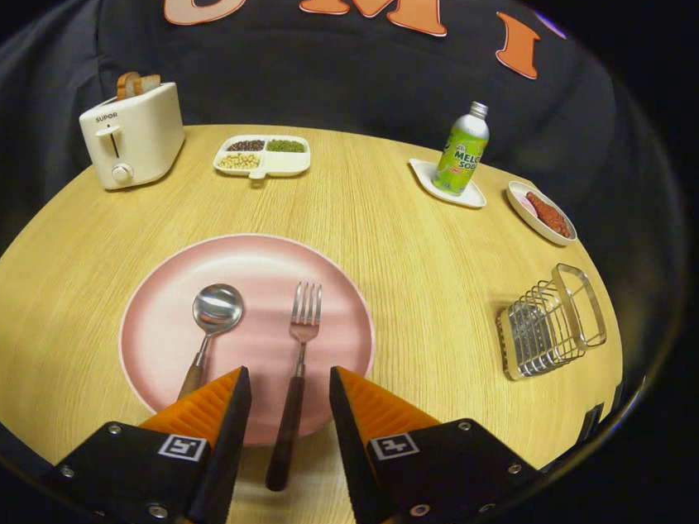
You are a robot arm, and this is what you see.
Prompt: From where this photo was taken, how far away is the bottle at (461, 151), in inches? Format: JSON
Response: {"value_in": 14.7}

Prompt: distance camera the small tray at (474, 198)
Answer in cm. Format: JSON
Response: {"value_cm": 45.0}

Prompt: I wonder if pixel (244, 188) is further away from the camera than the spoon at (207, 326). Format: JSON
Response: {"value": true}

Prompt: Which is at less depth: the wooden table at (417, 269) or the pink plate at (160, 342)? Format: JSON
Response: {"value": "pink plate"}

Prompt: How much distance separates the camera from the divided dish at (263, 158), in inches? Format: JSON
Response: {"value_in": 15.5}

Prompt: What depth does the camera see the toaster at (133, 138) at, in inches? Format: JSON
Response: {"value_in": 9.5}

